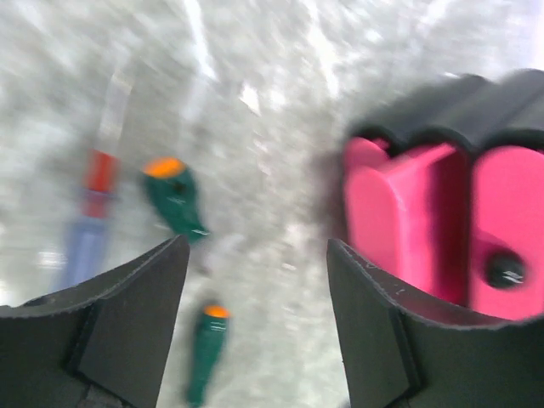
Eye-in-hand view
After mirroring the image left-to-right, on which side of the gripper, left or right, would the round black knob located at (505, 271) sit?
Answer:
left
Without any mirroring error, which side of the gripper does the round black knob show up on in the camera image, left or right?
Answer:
right
